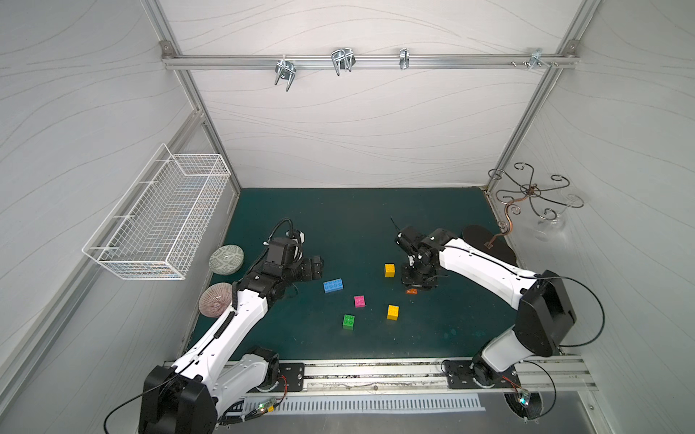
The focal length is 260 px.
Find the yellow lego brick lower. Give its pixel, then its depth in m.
(393, 311), 0.835 m
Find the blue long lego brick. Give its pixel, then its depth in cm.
(330, 286), 91.6 cm
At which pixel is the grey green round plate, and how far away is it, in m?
(225, 260), 0.977 m
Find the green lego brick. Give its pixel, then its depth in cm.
(349, 320), 81.8 cm
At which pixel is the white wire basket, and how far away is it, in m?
(152, 229), 0.693 m
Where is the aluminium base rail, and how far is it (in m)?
(544, 375), 0.683 m
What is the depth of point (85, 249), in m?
0.517
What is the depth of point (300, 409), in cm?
70.5
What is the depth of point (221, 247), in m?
0.967
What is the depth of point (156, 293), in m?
0.742
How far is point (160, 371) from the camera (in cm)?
40.7
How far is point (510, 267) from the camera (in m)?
0.506
